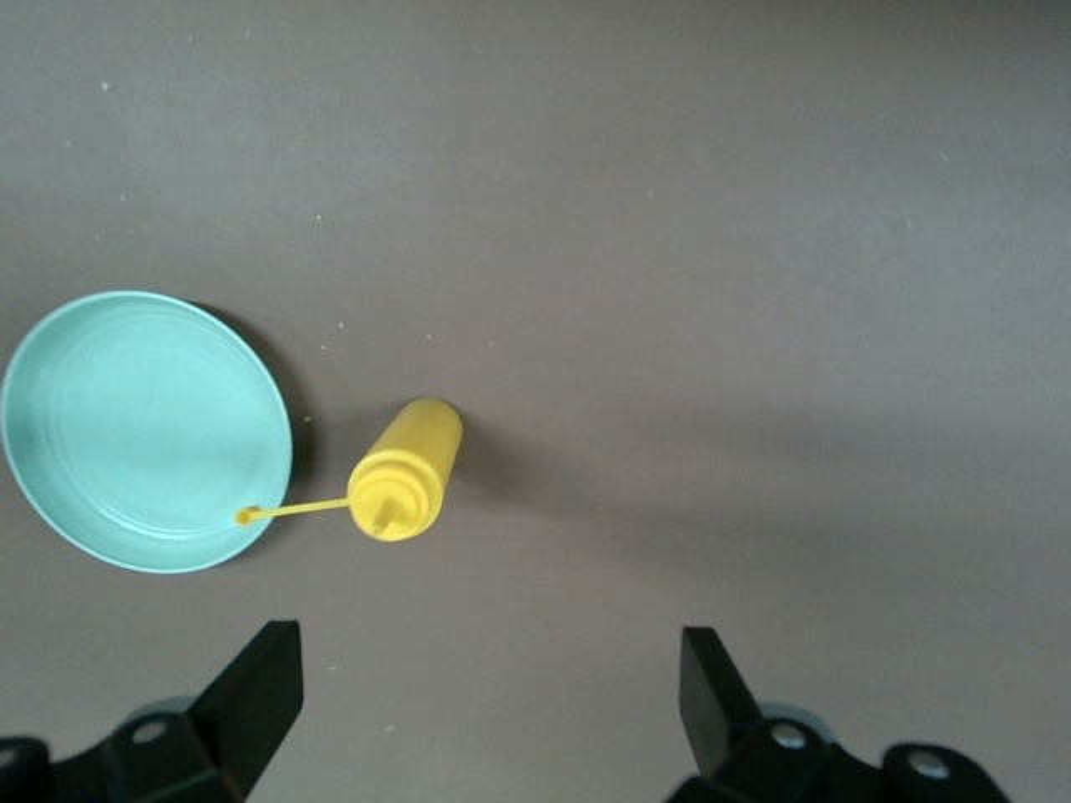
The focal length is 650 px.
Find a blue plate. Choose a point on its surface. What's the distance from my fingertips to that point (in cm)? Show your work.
Where the fingertips would meet: at (497, 640), depth ≈ 16.4 cm
Blue plate: at (146, 427), depth ≈ 45.8 cm
Forward = object depth - fingertip depth = 45.8 - 16.4 = 29.4 cm
Right of the fingertips ≈ -27.0 cm
Down from the fingertips ≈ -4.3 cm
Distance = √(forward² + right² + down²) = √(29.4² + (-27.0)² + (-4.3)²) = 40.1 cm
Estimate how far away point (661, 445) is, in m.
0.457
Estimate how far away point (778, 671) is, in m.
0.492
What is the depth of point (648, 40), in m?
0.404
